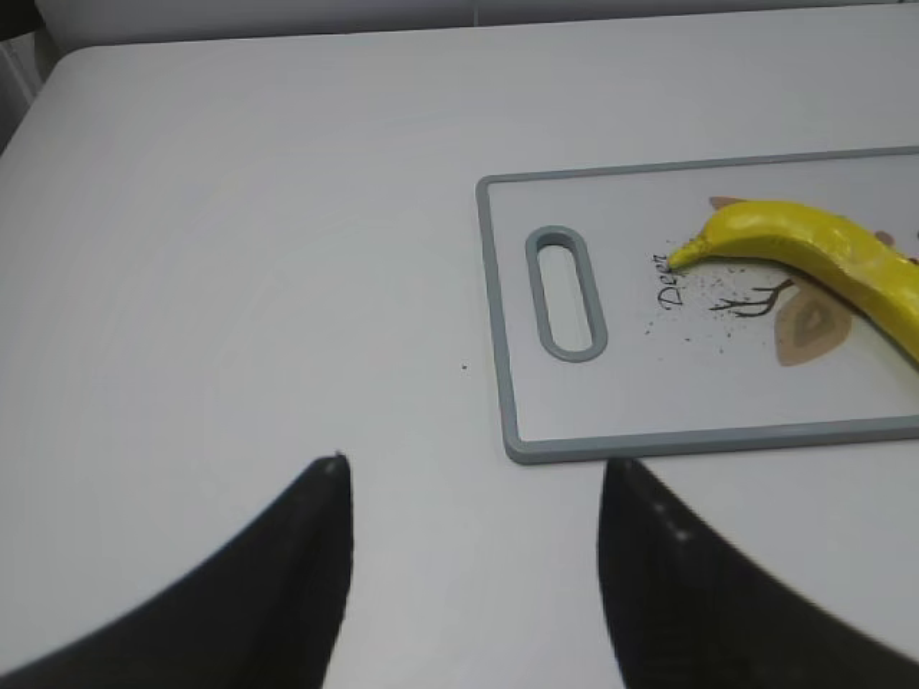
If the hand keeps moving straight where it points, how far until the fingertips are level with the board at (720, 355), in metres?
Around 0.273 m to go.
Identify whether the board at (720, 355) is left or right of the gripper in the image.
Right, that's it.
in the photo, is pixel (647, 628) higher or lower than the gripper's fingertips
Pixel (647, 628) is lower in the photo.
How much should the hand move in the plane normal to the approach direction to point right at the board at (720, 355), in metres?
It's 0.143 m to the right and 0.086 m down.
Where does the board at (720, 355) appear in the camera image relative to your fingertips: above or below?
The board at (720, 355) appears above the fingertips in the camera image.
